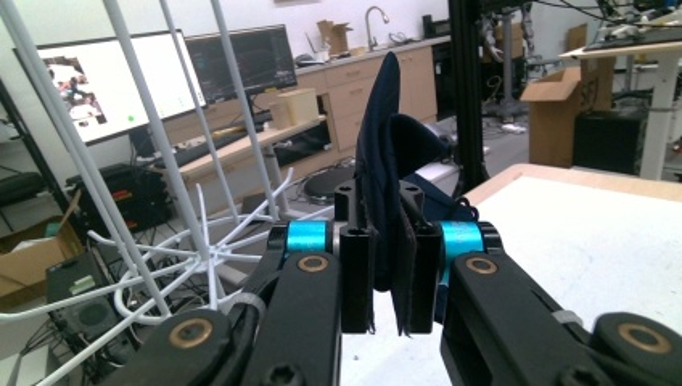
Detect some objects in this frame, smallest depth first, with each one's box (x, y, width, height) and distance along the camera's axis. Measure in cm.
1. black computer tower: [47, 253, 91, 130]; 117.9 cm
2. computer monitor: [37, 31, 169, 114]; 129.1 cm
3. cardboard box: [269, 100, 22, 30]; 160.5 cm
4. cardboard box: [278, 88, 40, 37]; 167.8 cm
5. cardboard box: [0, 196, 84, 116]; 177.0 cm
6. computer monitor: [185, 24, 113, 79]; 183.3 cm
7. black computer tower: [573, 111, 74, 64]; 187.2 cm
8. cardboard box: [521, 58, 93, 109]; 195.5 cm
9. wooden cabinet: [298, 71, 29, 24]; 274.9 cm
10. wooden cabinet: [325, 58, 58, 93]; 294.2 cm
11. cardboard box: [317, 19, 35, 36]; 306.8 cm
12. wooden cabinet: [397, 47, 41, 75]; 335.8 cm
13. cardboard box: [566, 24, 21, 27]; 474.7 cm

